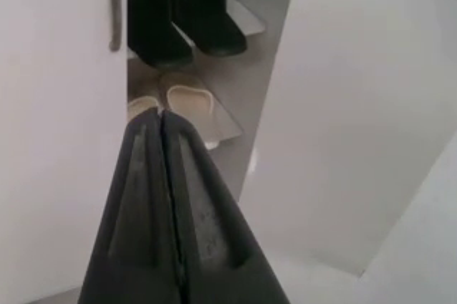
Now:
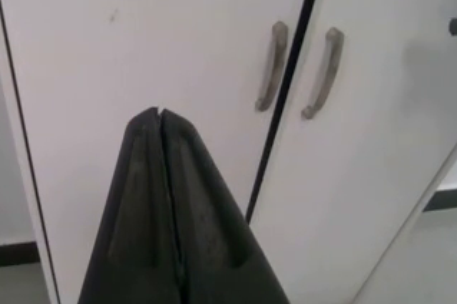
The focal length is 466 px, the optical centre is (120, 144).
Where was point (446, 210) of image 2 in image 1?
hidden
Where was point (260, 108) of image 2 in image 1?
[113, 48]
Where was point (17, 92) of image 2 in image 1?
out of view
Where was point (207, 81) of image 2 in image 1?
[61, 28]
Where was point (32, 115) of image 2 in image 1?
out of view
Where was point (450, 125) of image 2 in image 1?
[278, 52]
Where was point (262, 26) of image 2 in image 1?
out of view
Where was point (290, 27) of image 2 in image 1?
out of view
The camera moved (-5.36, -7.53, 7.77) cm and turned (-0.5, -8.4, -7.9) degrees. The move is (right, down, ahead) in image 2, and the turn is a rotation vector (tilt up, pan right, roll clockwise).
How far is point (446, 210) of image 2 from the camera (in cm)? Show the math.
Same point in image 1: hidden, so can't triangulate
Estimated depth: about 108.5 cm
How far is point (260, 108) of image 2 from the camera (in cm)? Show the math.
Same point in image 1: (113, 48)
Lens distortion: small
Without the rotation = (113, 48) rotated by (0.5, 8.4, 7.9) degrees = (195, 47)
Parallax in x = 195 - 260 = -65 px
Pixels from centre = 195 - 120 = 75 px
Depth = (focal length * move right - pixels from centre * move ahead) / parallax = (466 * (-5.36) - 75 * 7.77) / (-65) = (-2497.76 - 582.75) / (-65) = -3080.51 / (-65) = 47.4 cm
